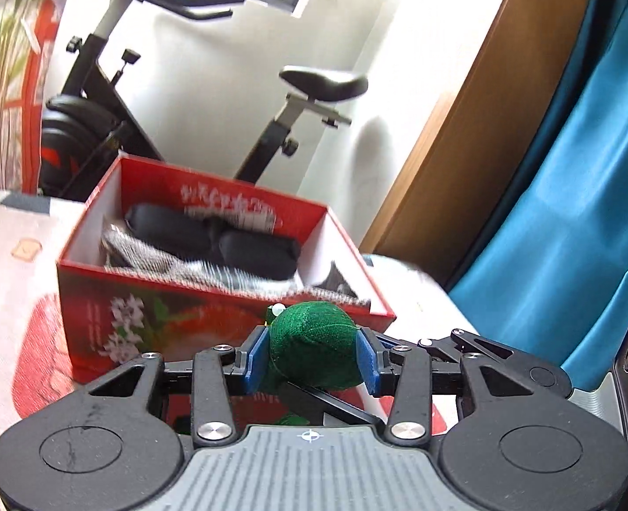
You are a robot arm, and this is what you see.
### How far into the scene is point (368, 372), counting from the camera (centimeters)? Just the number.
10.4

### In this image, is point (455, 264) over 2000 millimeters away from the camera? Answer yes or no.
No.

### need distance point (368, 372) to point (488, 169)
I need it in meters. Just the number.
0.810

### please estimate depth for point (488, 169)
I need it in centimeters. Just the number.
74.0

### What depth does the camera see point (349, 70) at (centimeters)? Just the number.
108.5

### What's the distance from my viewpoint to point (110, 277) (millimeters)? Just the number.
198

